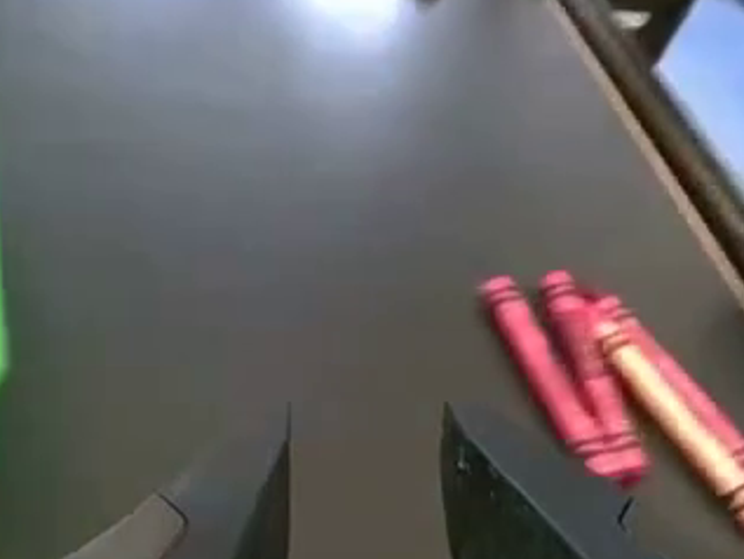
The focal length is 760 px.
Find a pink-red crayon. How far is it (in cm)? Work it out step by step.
Location: (571, 311)
Edges: (554, 274), (638, 480)
Span in the image = sqrt((638 - 554)^2 + (480 - 274)^2) = 222 px
Physical span: about 7.7 cm
Depth = focal length * physical span / span in the image = 760 * 7.7 / 222 = 26.4 cm
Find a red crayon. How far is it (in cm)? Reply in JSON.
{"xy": [517, 325], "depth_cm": 25.8}
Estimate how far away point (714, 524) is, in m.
0.23
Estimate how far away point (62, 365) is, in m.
0.23
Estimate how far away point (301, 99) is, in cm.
33.4
